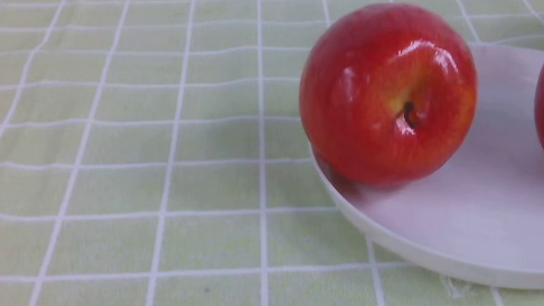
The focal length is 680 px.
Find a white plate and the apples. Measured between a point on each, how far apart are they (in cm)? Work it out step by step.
White plate: at (495, 219), depth ≈ 31.4 cm
Apples: at (388, 93), depth ≈ 28.2 cm
Offset across the image ≈ 7.4 cm
Depth offset = 31.4 - 28.2 = 3.2 cm
Distance = √(offset across the image² + depth offset²) = √(7.4² + 3.2²) = 8.1 cm
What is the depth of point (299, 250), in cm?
30.4
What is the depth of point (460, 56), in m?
0.289
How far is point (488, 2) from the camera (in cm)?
48.7
